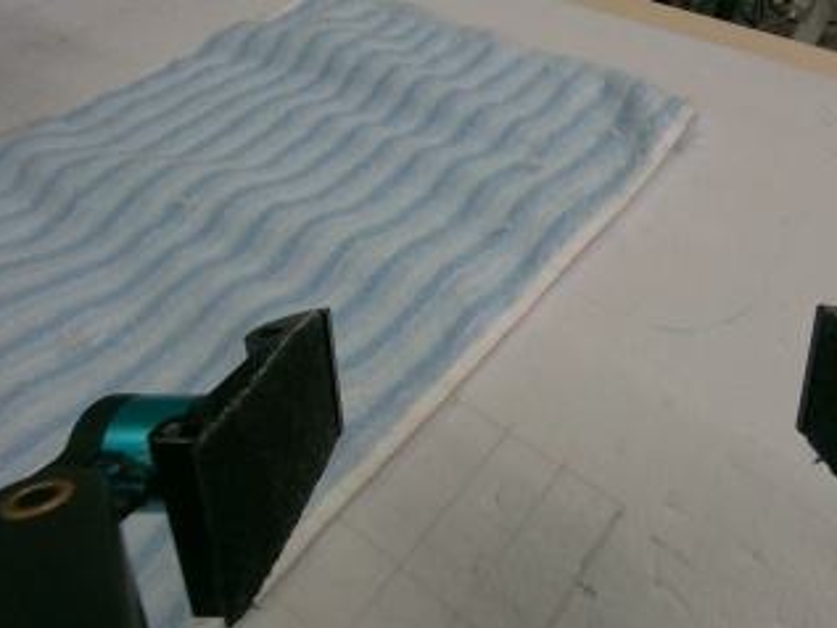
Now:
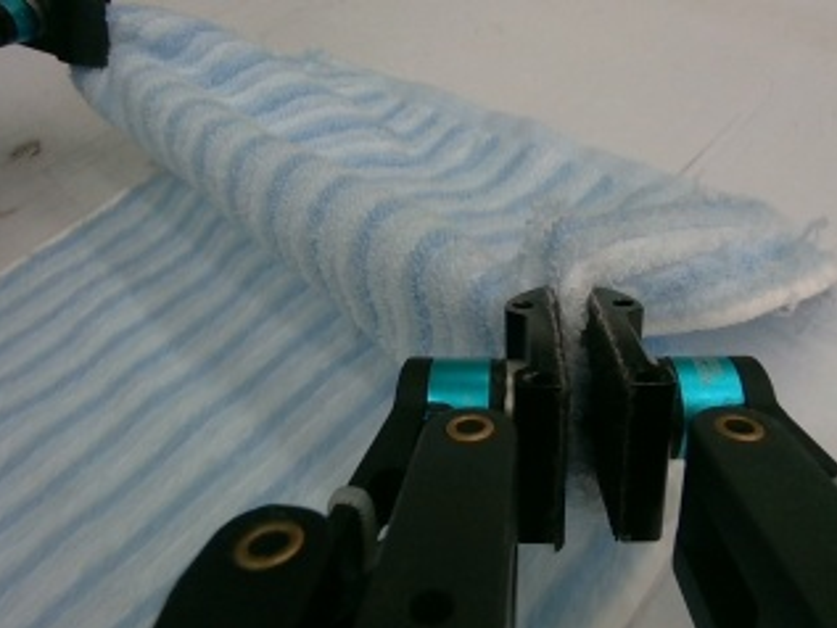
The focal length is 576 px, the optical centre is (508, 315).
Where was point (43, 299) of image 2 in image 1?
out of view
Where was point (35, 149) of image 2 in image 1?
out of view
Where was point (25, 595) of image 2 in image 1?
out of view
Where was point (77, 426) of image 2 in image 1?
out of view
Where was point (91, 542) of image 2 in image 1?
out of view
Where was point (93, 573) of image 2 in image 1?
out of view
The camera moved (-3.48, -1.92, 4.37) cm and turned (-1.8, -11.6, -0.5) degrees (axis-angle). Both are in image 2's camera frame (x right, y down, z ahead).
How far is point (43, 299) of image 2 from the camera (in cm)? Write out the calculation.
Same point in image 1: out of view, so can't triangulate
Estimated depth ~ 21.9 cm
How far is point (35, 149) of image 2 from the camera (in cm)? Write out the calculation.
Same point in image 1: out of view, so can't triangulate
Estimated depth ~ 29.3 cm
